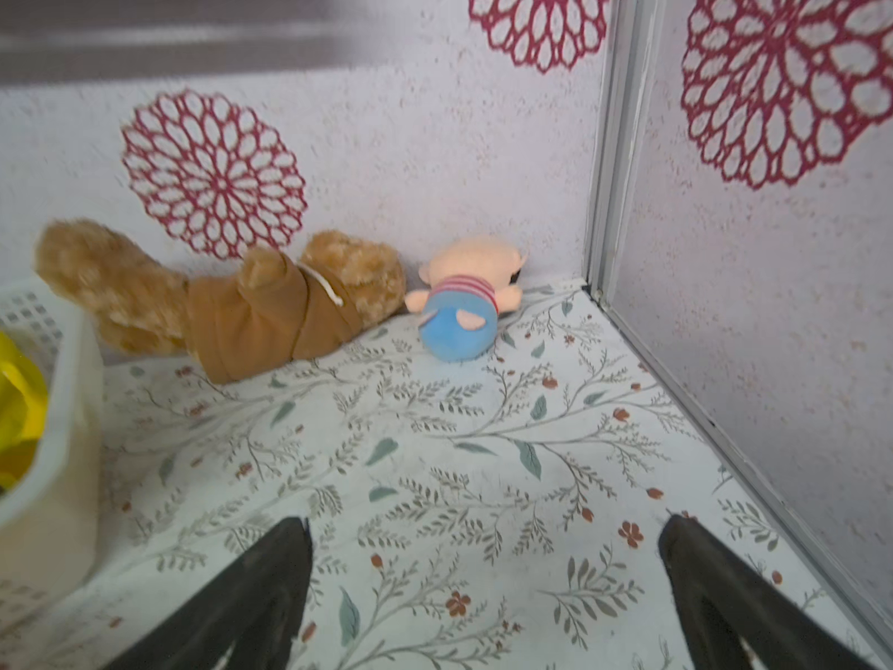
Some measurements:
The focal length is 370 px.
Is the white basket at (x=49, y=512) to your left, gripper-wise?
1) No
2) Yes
2) Yes
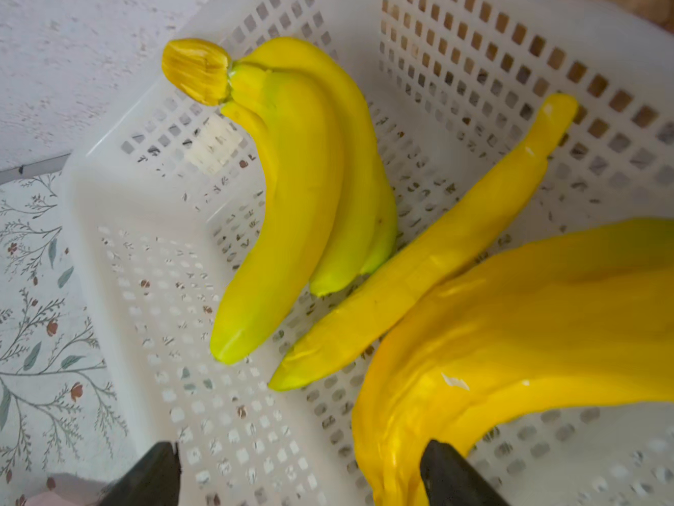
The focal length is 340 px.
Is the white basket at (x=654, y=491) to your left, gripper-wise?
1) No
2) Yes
1) No
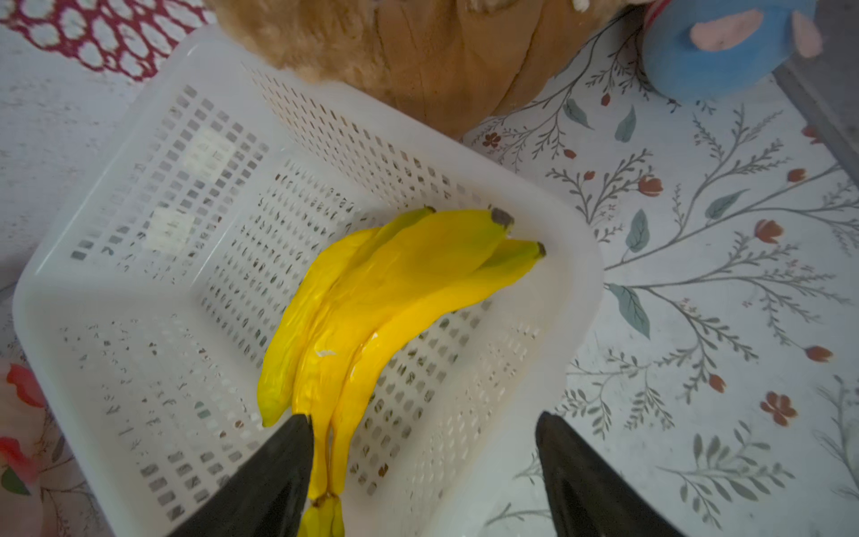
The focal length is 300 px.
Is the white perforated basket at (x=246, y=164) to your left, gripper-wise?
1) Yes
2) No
1) Yes
